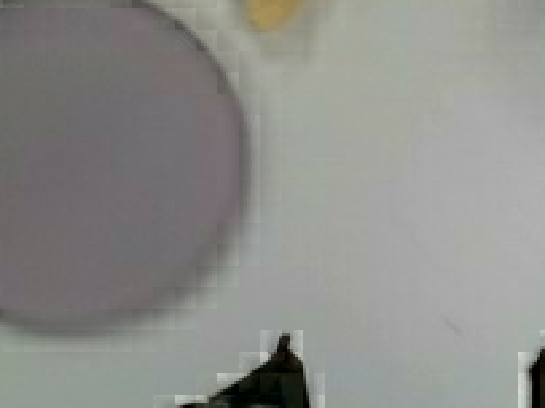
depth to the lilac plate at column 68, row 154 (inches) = 20.2
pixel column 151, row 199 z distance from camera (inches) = 20.4
